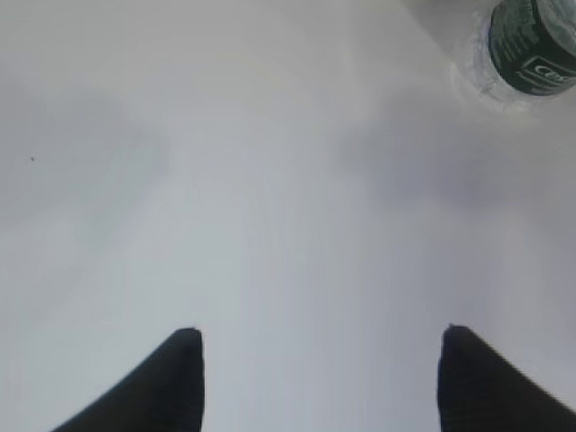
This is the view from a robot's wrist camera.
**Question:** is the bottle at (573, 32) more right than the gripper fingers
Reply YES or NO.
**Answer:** YES

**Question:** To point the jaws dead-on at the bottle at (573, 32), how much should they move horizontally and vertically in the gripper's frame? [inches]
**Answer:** right: 4.3 inches, up: 2.6 inches

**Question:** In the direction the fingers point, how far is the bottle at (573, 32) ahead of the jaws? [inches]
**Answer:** 5.8 inches

